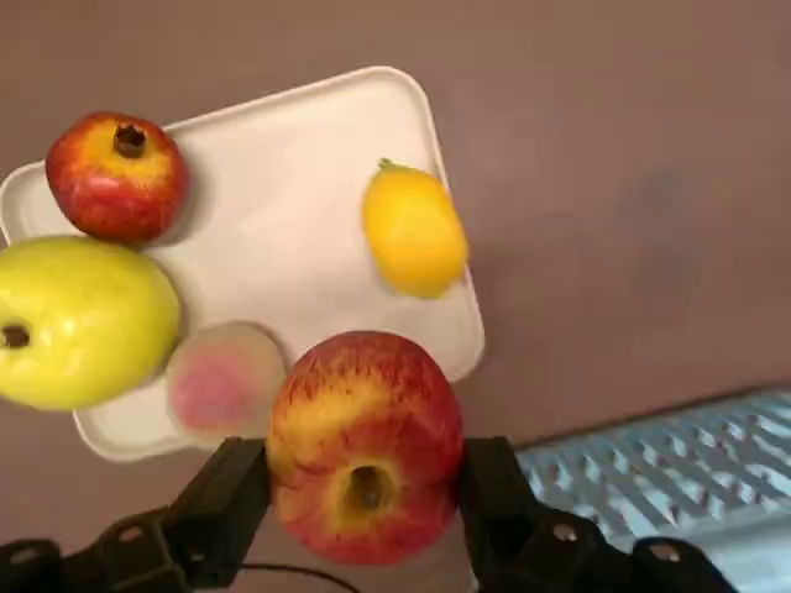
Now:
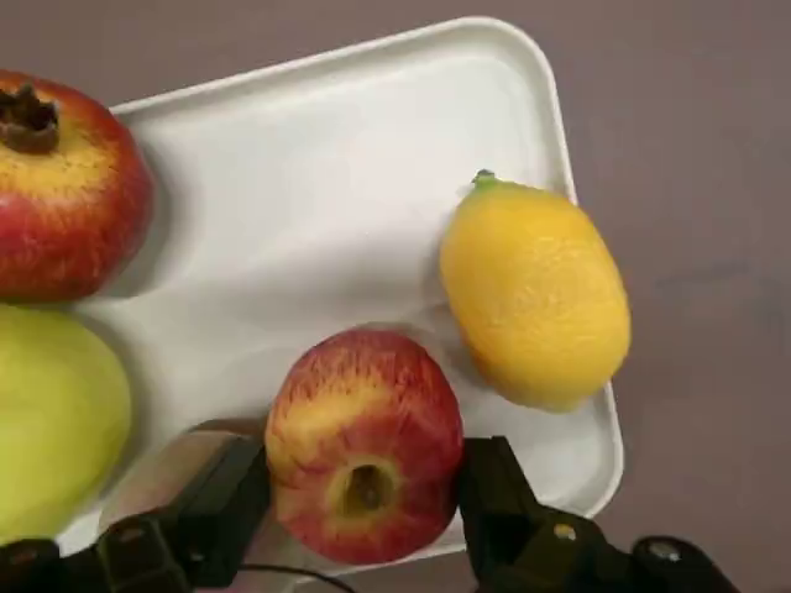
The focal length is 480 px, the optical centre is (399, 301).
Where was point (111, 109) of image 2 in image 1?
[164, 128]
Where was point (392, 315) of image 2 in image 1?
[336, 251]
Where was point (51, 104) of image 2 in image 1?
[142, 132]
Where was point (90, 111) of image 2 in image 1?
[155, 133]
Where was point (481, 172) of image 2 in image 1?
[383, 159]
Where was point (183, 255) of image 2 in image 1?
[208, 216]
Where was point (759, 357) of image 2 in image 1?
[567, 274]
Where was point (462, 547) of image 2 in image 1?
hidden
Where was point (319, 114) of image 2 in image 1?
[288, 128]
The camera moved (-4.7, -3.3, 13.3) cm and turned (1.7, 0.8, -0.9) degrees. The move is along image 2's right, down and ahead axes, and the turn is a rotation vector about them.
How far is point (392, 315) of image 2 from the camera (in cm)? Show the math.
Same point in image 1: (336, 251)
Lens distortion: small
Corrected for the turn = (336, 251) rotated by (-1.7, -0.8, 0.9) degrees = (330, 264)
Parallax in x = 330 - 392 = -62 px
Pixels from centre = 330 - 399 = -69 px
Depth = (focal length · move right - pixels from centre · move ahead) / parallax = (480 · (-4.7) - (-69) · 13.3) / (-62) = (-2256 - (-917.7)) / (-62) = -1338.3 / (-62) = 21.6 cm
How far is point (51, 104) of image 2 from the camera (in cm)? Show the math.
Same point in image 1: (142, 132)
Lens distortion: small
Corrected for the turn = (142, 132) rotated by (-1.7, -0.8, 0.9) degrees = (139, 143)
Parallax in x = 139 - 51 = 88 px
Pixels from centre = 139 - 399 = -260 px
Depth = (focal length · move right - pixels from centre · move ahead) / parallax = (480 · (-4.7) - (-260) · 13.3) / 88 = (-2256 - (-3458)) / 88 = 1202 / 88 = 13.7 cm
